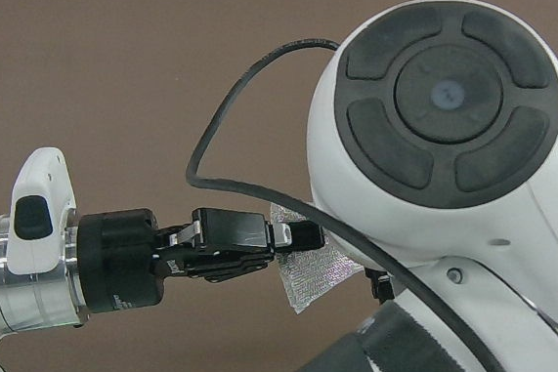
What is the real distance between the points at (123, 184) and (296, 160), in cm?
22.2
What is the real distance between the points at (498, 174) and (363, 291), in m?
0.668
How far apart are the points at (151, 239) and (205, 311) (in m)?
0.383
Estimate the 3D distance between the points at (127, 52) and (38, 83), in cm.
12.3
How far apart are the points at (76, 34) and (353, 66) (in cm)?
78.8
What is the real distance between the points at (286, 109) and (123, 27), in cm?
24.2
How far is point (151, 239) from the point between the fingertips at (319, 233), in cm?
12.8
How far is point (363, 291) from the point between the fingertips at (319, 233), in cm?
32.5
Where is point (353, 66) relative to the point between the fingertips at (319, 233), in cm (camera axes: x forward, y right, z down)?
-32.9, 3.2, -7.3
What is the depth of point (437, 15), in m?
0.208
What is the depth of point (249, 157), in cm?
86.3
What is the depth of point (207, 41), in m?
0.882
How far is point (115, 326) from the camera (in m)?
0.841
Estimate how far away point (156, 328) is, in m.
0.842
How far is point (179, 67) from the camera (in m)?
0.879
